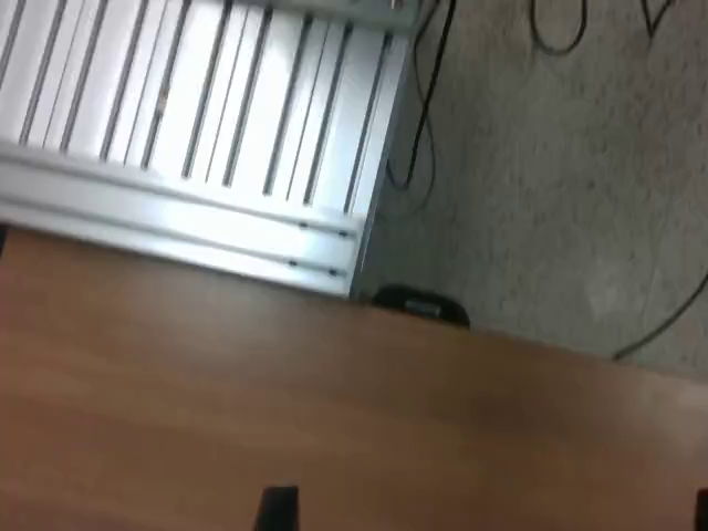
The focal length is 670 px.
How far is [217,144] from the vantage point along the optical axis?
0.494m

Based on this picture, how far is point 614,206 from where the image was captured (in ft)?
4.203

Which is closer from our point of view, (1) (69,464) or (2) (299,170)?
(2) (299,170)

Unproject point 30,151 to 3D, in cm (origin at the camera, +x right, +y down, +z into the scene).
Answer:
(-23.0, -8.3, 48.9)

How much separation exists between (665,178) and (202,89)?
3.459ft

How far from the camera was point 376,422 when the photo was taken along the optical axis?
535 millimetres

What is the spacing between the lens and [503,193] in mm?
1281

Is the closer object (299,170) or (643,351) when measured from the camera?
(299,170)

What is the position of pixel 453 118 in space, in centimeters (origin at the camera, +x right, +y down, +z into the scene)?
(19.1, -28.4, 129.4)

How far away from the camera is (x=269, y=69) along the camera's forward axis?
0.497m

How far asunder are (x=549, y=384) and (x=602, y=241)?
2.674ft

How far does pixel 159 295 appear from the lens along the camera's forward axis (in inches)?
21.35

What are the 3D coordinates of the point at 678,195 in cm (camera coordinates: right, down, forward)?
(61.2, -13.6, 128.4)

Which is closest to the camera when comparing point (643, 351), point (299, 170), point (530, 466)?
point (299, 170)

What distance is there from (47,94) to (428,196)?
33.84 inches

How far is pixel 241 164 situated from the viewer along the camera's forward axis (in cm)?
49.3

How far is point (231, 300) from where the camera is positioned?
542 mm

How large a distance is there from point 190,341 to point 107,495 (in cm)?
13.4

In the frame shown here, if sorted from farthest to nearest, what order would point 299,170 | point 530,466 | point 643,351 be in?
point 643,351 > point 530,466 > point 299,170

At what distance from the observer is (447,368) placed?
53.7cm

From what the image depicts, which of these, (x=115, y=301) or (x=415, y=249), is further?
(x=415, y=249)

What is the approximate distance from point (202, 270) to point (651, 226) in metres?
1.004

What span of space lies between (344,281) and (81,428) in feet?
0.802
